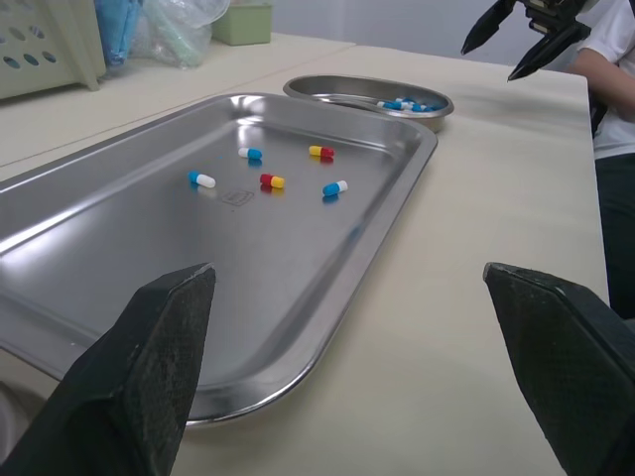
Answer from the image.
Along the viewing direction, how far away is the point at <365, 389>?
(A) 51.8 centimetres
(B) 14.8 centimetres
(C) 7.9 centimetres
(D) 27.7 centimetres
(B)
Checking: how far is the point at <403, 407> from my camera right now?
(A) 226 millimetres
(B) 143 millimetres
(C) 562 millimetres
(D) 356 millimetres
(B)
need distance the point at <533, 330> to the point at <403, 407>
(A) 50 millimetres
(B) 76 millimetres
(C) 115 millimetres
(B)
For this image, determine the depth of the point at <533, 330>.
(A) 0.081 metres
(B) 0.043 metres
(A)
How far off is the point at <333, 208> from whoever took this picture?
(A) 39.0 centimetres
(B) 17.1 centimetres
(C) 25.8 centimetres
(C)
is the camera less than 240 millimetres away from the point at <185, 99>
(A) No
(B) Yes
(A)
